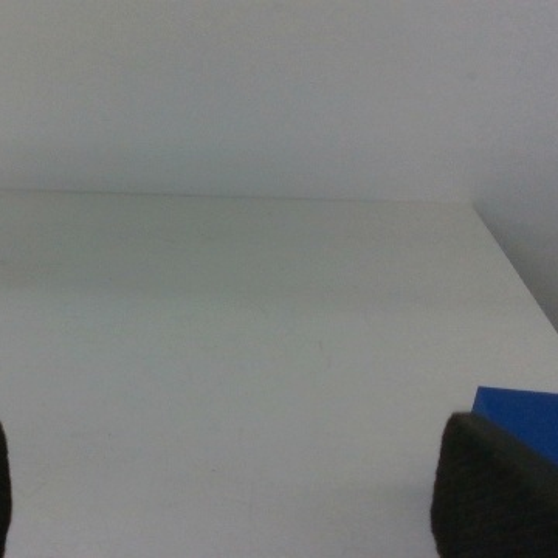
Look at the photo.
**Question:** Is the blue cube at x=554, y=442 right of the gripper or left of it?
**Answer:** To center on the blue cube at x=554, y=442, the arm must translate right.

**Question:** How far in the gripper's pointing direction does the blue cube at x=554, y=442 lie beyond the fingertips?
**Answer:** Along the gripper's pointing direction, the blue cube at x=554, y=442 lies ahead of the fingertips by 14.1cm.

